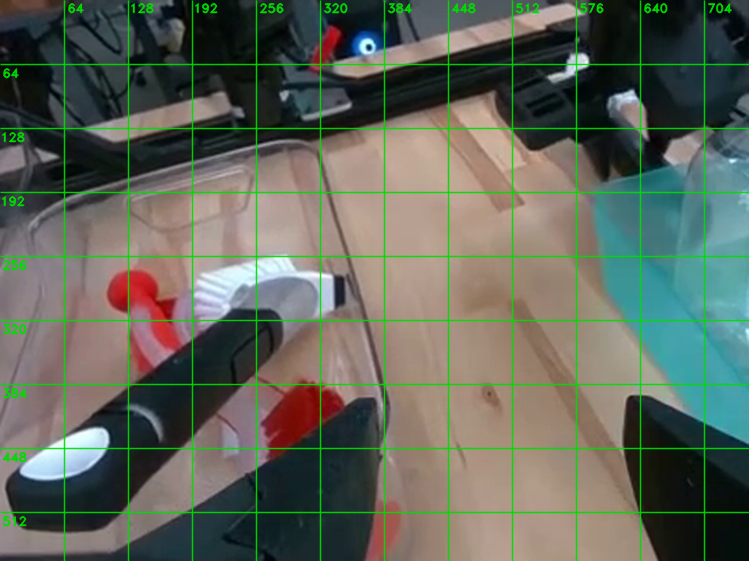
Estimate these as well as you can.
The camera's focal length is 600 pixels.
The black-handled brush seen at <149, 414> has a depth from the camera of 23cm.
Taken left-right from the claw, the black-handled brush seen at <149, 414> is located 13cm left.
